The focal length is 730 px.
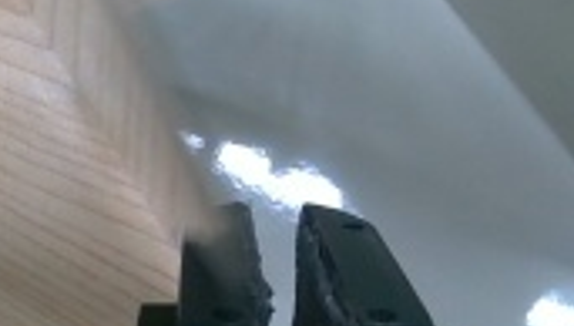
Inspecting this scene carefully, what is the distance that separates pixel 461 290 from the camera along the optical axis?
0.521ft

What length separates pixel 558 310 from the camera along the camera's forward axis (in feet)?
0.52

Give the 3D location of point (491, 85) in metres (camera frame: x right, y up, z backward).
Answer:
(0.048, 0.018, -0.180)

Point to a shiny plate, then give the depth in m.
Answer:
(441, 126), 0.175 m

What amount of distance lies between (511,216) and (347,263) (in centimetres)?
8.6

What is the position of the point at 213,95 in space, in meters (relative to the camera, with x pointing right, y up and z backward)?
(-0.018, 0.016, -0.178)

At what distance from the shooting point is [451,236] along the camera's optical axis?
0.17m

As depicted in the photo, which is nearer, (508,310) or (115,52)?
(508,310)

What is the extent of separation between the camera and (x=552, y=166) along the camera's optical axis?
6.78 inches

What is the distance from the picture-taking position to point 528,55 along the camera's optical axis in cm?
18.1

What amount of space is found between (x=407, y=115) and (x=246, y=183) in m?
0.04

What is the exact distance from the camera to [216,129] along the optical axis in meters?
0.17

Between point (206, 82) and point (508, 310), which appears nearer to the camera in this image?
point (508, 310)

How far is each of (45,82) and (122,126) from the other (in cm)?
2.4

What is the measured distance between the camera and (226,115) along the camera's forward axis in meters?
0.18

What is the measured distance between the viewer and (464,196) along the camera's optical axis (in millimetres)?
169

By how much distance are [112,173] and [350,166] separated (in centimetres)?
5.6
